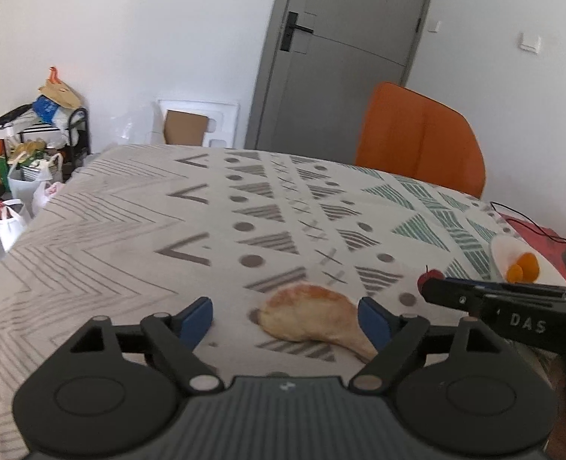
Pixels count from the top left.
Query: Which of these two is further from the camera: the spot at (354, 408), the spot at (295, 21)?
a) the spot at (295, 21)
b) the spot at (354, 408)
Result: a) the spot at (295, 21)
Query: Along the viewing direction, how far away is the spot at (290, 78)?
a) 135.9 cm
b) 95.9 cm
Result: a) 135.9 cm
Query: Work out how far the spot at (62, 170) is from the camera's viewpoint.
a) 160.3 cm
b) 112.2 cm
Result: b) 112.2 cm
Query: Please tell me the depth of the spot at (317, 148) as seen from the camera.
a) 162.0 cm
b) 317.5 cm
Result: a) 162.0 cm
Query: How far away from the viewer does the spot at (356, 69) sit?
a) 135.8 cm
b) 209.4 cm
Result: a) 135.8 cm
